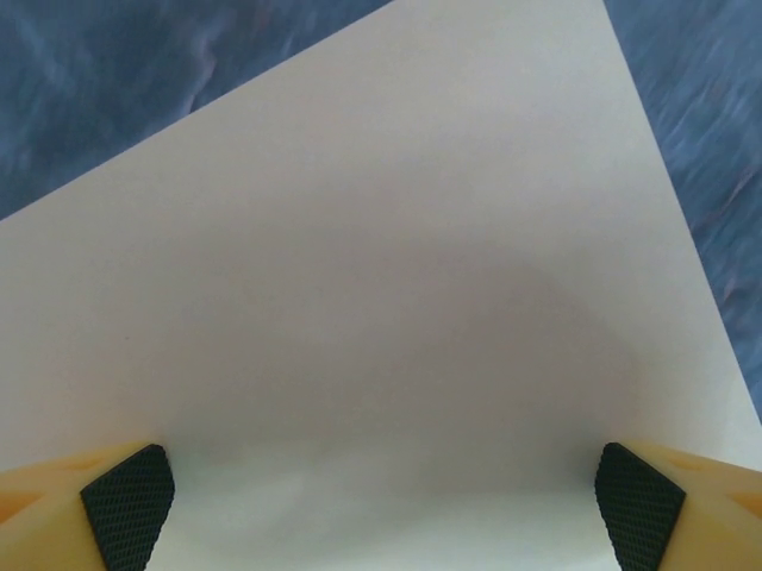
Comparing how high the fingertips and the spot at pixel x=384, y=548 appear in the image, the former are higher.
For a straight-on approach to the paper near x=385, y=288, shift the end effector 0.000 metres right and 0.034 metres up.
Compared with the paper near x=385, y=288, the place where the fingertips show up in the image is lower.
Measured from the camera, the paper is 0.085 metres away.
